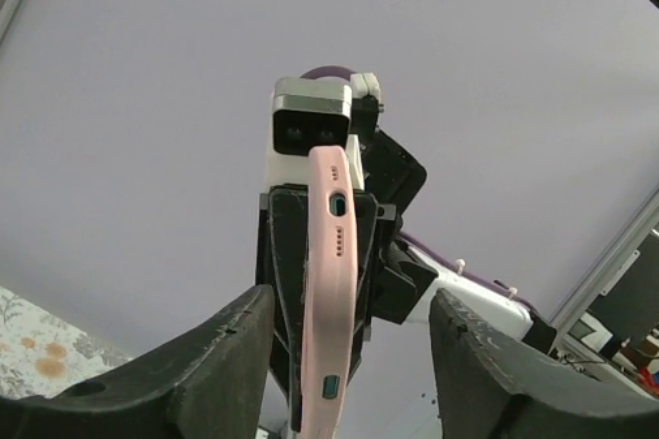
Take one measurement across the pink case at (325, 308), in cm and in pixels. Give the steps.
Actual size ~ 1.4 cm
Edge pixels: (305, 308), (353, 310)
Apparent size = sqrt((353 - 305)**2 + (310 - 308)**2) = 48 px
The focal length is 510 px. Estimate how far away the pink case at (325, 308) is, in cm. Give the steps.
Distance from the camera = focal length * actual size / apparent size = 510 * 1.4 / 48 = 14.9 cm
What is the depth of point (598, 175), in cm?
86.8
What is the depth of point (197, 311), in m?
0.90
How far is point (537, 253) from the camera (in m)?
0.90
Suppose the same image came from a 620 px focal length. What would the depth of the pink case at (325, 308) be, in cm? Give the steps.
Distance from the camera = focal length * actual size / apparent size = 620 * 1.4 / 48 = 18.1 cm
